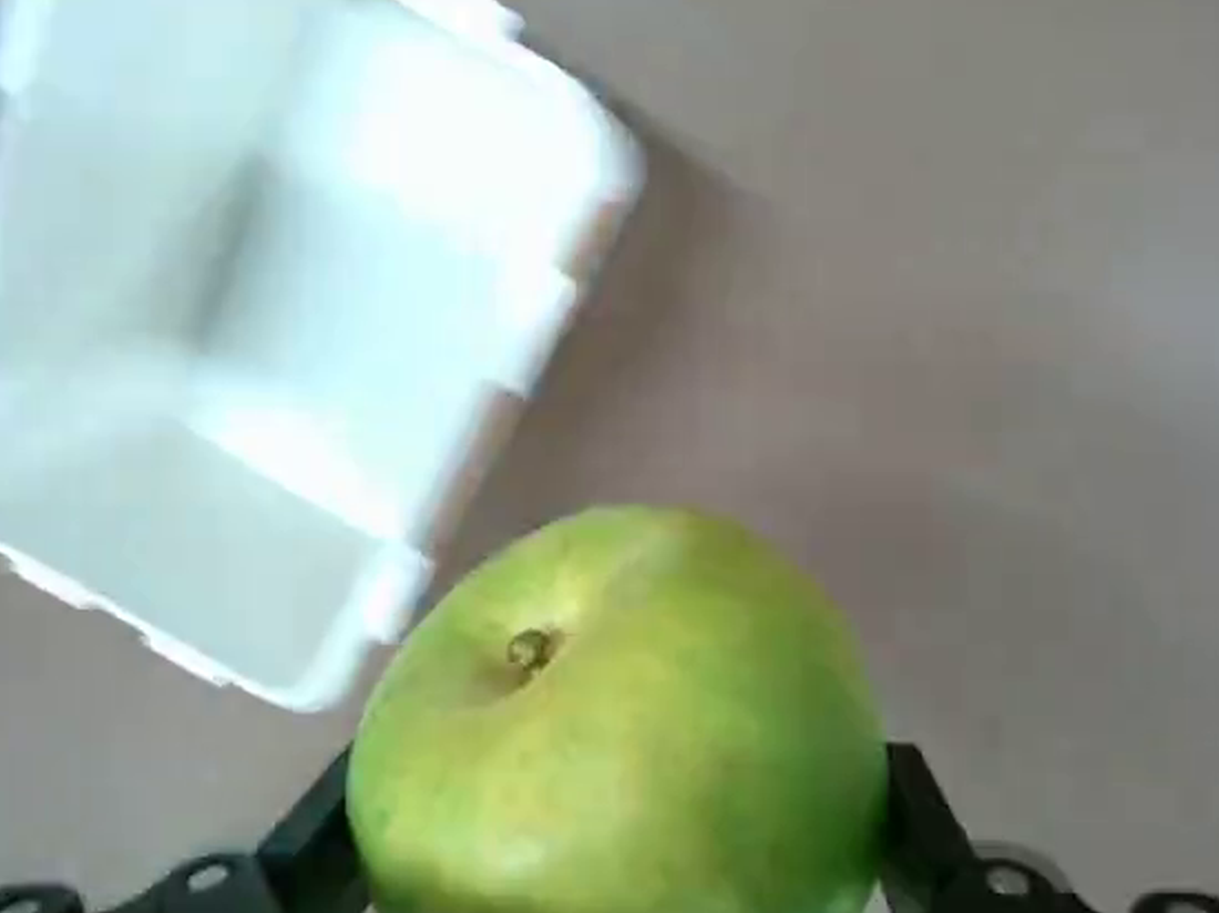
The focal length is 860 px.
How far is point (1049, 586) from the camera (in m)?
0.338
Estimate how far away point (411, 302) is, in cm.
33.5
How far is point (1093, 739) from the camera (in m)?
0.357
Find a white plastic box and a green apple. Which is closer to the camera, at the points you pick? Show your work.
White plastic box: pixel (295, 213), depth: about 32.2 cm
Green apple: pixel (617, 776), depth: about 10.4 cm
Compare the depths: 10.4 < 32.2
Closer to the camera: green apple
